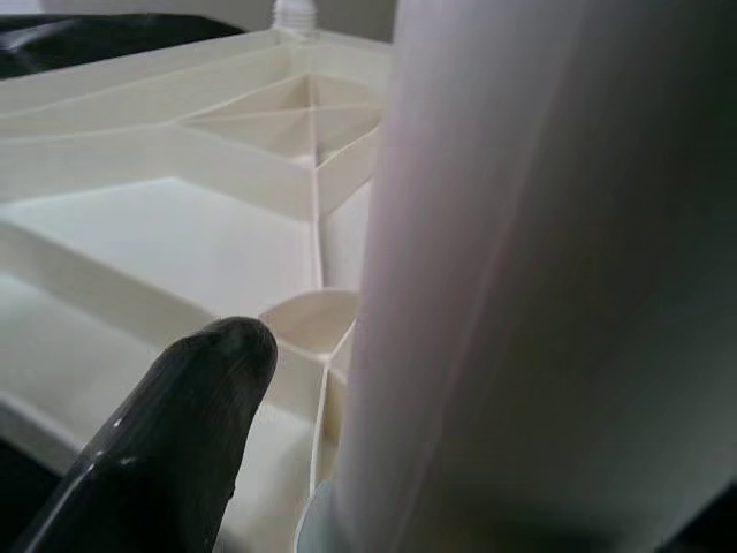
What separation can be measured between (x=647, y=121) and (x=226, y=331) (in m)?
0.071

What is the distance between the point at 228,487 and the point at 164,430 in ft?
0.053

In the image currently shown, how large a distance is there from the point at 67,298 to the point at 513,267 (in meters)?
0.177

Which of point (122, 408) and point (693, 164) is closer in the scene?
point (693, 164)

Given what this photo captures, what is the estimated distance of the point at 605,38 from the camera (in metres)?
0.045

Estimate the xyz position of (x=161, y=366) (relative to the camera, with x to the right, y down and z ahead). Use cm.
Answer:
(-3.3, 1.5, 7.3)

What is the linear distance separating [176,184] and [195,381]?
0.213 metres

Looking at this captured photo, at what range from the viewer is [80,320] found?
0.544 feet

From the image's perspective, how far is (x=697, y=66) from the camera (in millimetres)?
43

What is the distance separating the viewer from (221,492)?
0.223ft

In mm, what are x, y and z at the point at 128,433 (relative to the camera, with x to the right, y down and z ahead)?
(-32, 21, 60)

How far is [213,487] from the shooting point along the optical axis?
6.6 cm

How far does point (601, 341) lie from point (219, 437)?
0.054 m

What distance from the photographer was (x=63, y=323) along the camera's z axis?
164mm

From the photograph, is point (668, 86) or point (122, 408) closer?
point (668, 86)

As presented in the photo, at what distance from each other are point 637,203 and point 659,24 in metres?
0.017

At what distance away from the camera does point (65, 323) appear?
16.4 cm

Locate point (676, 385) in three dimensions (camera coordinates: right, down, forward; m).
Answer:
(0.036, 0.013, 0.054)

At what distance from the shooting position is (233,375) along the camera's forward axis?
0.077 m

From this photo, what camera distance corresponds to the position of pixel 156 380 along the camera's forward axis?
6.9 cm
